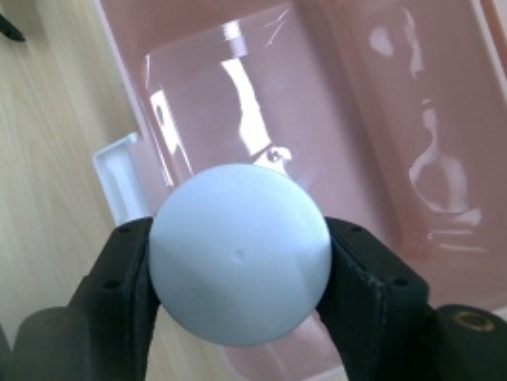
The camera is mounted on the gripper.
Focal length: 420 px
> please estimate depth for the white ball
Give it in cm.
8.8 cm
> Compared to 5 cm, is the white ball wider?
no
